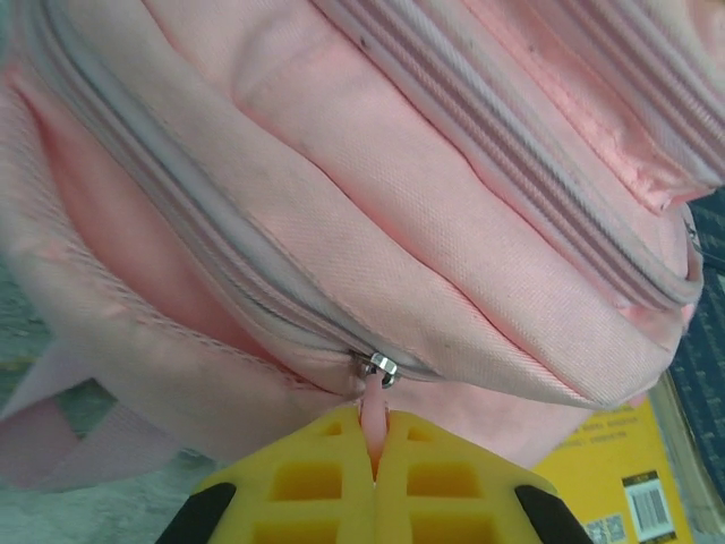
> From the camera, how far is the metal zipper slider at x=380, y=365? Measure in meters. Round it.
0.10 m.
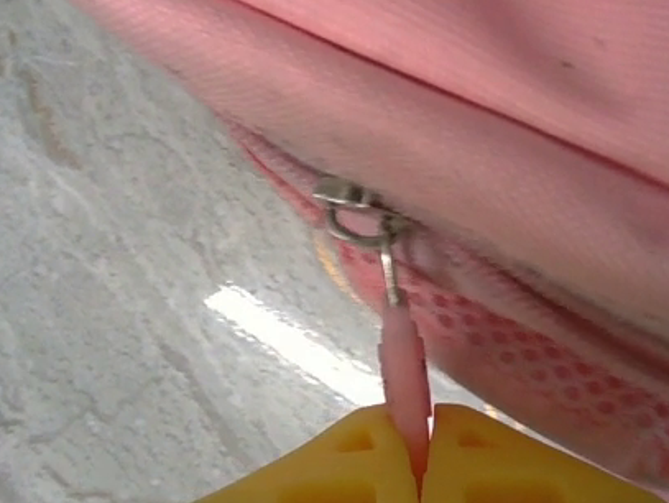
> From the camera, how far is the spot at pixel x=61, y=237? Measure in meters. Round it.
0.20 m.
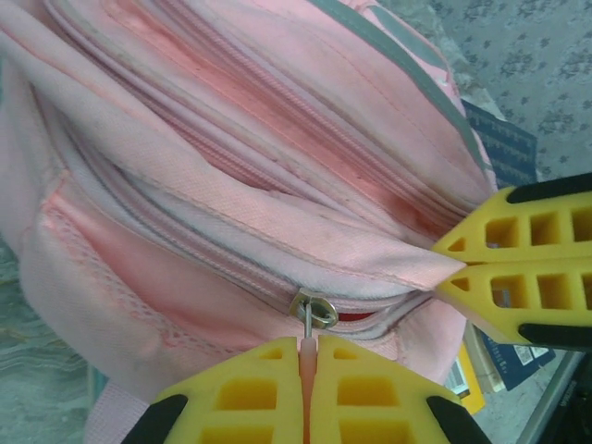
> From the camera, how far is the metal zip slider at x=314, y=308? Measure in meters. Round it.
0.10 m.
